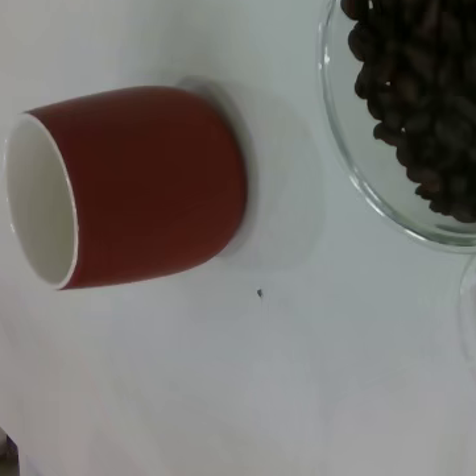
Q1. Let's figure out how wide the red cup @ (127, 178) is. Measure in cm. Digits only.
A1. 11.2

